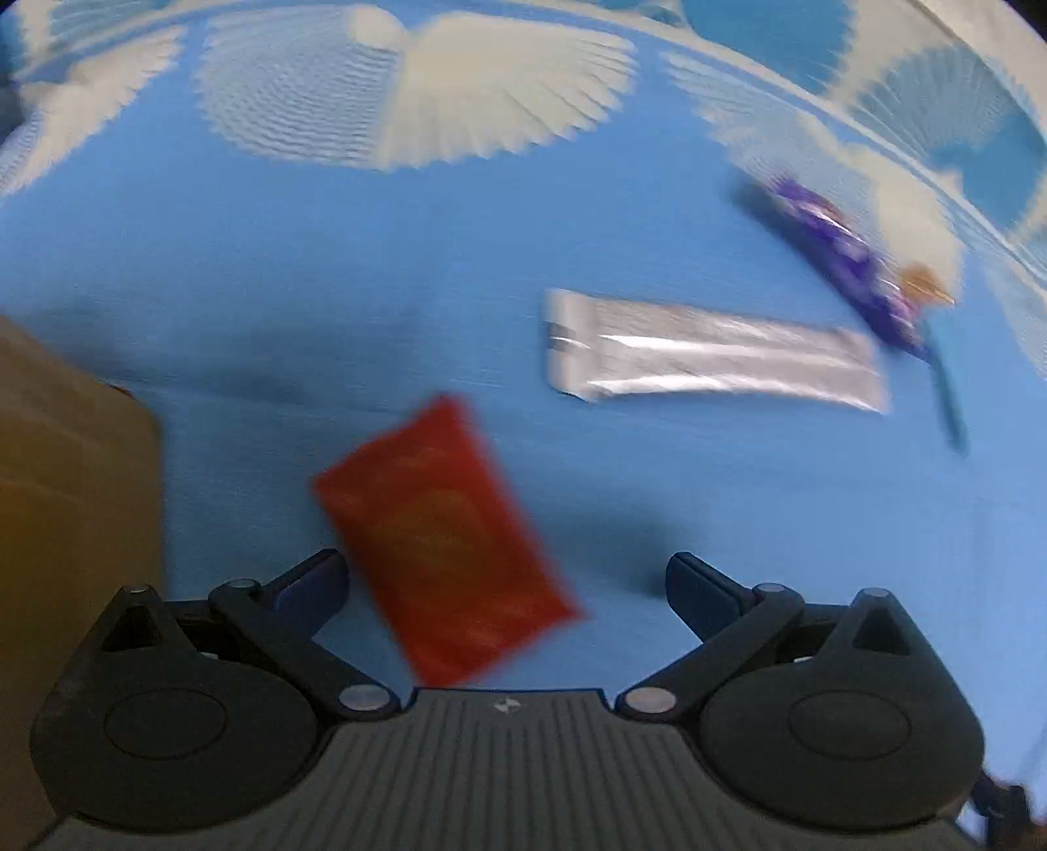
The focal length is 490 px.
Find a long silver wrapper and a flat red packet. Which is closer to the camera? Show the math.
Long silver wrapper: pixel (713, 357), depth: about 17.0 cm
Flat red packet: pixel (442, 543), depth: about 14.6 cm
Compare the depths: 14.6 < 17.0
Closer to the camera: flat red packet
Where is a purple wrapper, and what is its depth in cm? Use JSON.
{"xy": [844, 255], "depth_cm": 18.1}
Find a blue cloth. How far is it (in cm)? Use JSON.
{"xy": [327, 262], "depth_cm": 16.7}
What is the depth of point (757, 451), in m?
0.168
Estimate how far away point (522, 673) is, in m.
0.138
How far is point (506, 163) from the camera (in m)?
0.189
